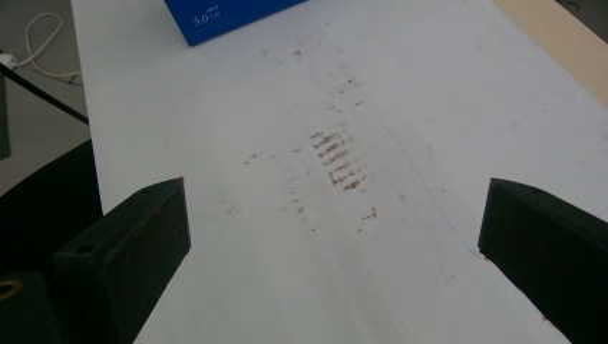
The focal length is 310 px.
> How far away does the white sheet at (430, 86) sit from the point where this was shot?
Roughly 34.1 centimetres
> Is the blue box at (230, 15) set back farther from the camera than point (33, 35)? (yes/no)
No
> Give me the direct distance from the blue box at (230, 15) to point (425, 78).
Roughly 24.4 centimetres
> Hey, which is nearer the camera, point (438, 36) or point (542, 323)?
Point (542, 323)
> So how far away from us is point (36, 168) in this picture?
Roughly 113.4 centimetres
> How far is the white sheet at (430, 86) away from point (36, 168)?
Roughly 137.4 centimetres
